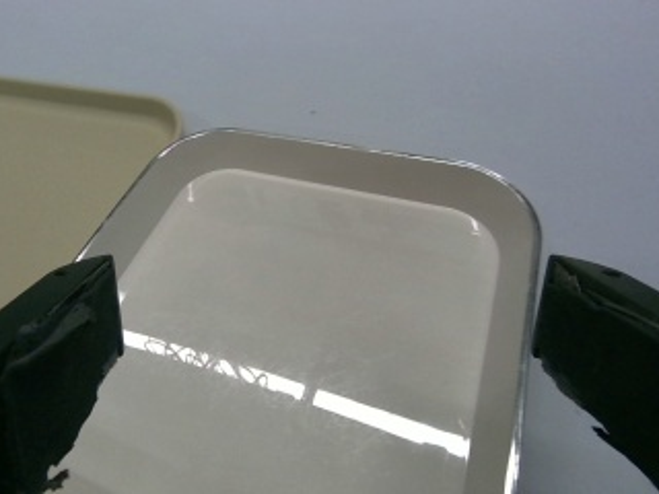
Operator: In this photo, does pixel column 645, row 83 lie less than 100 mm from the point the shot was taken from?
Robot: no
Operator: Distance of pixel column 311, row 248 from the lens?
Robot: 17.3 cm
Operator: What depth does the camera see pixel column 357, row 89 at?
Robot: 23.5 cm
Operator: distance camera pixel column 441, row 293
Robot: 15.8 cm
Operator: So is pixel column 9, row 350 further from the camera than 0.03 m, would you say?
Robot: yes
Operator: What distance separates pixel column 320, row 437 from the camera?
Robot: 13.2 cm
